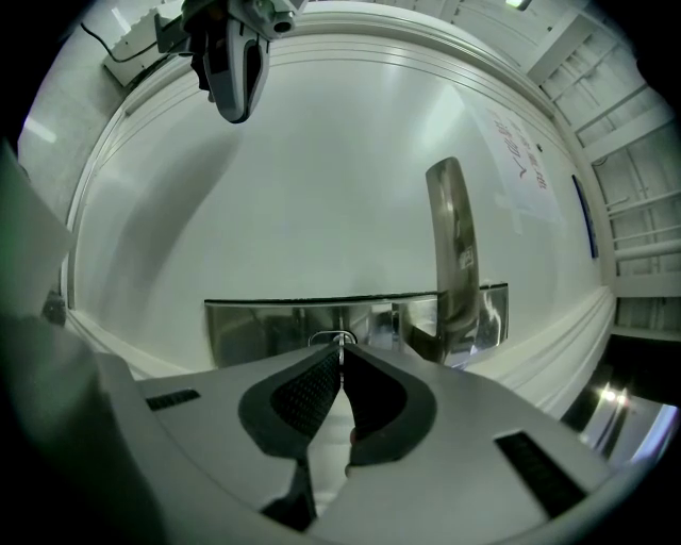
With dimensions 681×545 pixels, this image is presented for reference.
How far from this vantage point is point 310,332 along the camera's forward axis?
0.130 meters

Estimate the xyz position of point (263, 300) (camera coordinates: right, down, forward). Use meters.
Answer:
(-0.073, 0.029, 0.139)

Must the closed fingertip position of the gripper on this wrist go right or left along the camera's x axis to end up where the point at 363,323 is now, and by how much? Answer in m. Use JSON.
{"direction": "right", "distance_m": 0.025}

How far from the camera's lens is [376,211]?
5.85 inches

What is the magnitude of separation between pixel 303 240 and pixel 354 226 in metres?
0.049

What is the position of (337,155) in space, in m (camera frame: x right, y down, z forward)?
(-0.004, -0.122, 0.152)

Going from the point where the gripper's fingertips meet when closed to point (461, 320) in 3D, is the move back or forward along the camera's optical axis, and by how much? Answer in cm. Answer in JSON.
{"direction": "back", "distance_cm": 3.2}

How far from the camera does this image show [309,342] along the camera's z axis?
12.9cm

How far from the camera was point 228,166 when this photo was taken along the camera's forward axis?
0.150 m

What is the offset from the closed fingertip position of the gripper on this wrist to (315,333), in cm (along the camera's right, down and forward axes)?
(-1.5, 0.2, 2.3)

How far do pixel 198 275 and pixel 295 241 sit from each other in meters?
0.116

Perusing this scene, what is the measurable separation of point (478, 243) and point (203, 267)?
11.92 inches

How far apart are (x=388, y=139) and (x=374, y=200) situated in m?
0.088

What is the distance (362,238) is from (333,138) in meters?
0.124

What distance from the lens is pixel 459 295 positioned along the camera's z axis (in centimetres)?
7.6

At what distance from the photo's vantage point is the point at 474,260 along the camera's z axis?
0.238ft

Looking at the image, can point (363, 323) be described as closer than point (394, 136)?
Yes

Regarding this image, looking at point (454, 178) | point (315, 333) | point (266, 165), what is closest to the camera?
point (454, 178)

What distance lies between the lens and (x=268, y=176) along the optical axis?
0.490ft

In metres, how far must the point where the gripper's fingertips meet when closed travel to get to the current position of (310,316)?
0.035

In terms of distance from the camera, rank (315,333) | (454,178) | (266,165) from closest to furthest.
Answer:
1. (454,178)
2. (315,333)
3. (266,165)

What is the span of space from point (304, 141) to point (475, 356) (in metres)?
0.306

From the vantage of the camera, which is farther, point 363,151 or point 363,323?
point 363,151

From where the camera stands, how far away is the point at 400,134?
15.7cm

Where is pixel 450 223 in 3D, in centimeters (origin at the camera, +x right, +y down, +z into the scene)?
(6.2, -2.6, 8.0)

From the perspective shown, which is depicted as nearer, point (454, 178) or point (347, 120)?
point (454, 178)

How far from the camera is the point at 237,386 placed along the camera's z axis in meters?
0.048
